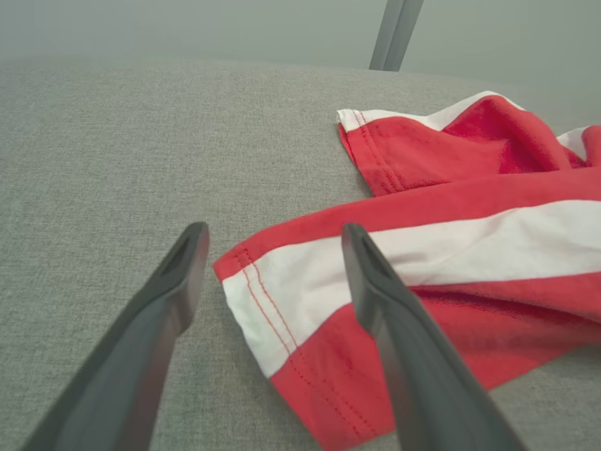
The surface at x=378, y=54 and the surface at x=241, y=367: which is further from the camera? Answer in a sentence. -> That's the surface at x=378, y=54.
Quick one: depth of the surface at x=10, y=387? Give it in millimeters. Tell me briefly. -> Estimated at 120 mm.
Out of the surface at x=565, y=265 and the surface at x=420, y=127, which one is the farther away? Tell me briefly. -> Looks like the surface at x=420, y=127.
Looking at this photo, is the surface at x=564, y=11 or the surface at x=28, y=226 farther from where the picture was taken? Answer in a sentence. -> The farther one is the surface at x=564, y=11.
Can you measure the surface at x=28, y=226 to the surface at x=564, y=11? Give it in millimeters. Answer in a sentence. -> I'd say 899 mm.
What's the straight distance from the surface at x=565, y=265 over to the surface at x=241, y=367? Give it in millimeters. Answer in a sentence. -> They're about 145 mm apart.
